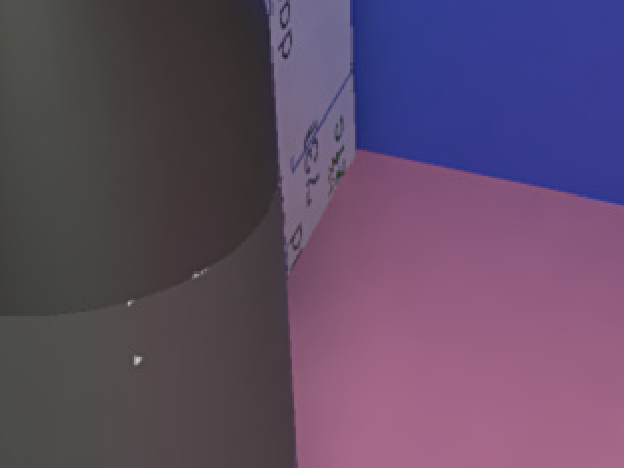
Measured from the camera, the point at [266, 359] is 28 centimeters away.
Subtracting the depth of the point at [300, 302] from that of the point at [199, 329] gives -18 centimeters.
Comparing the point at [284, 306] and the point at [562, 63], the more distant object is the point at [562, 63].
